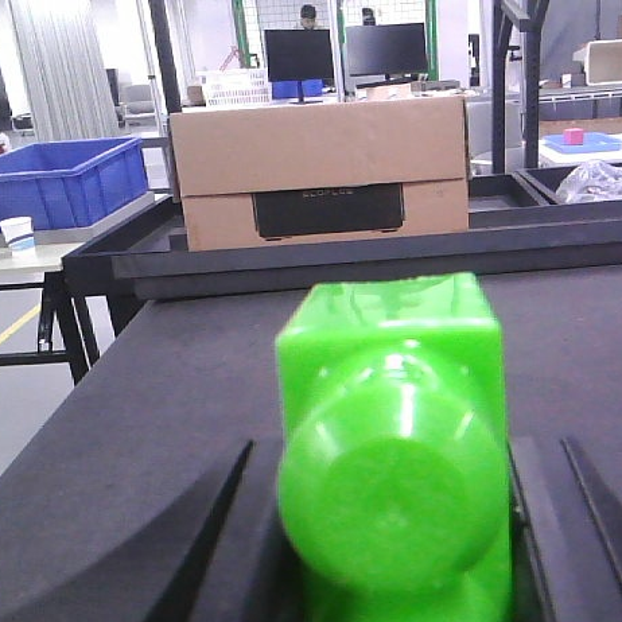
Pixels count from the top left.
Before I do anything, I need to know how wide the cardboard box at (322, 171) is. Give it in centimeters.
20.6 centimeters

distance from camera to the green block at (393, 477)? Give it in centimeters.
7.9 centimeters

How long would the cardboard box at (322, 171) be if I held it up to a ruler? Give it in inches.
17.3 inches

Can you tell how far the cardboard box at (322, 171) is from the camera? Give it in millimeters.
1018 millimeters

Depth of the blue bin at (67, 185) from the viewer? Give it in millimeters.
1505 millimeters

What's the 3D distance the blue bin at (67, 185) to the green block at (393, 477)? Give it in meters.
1.626 meters

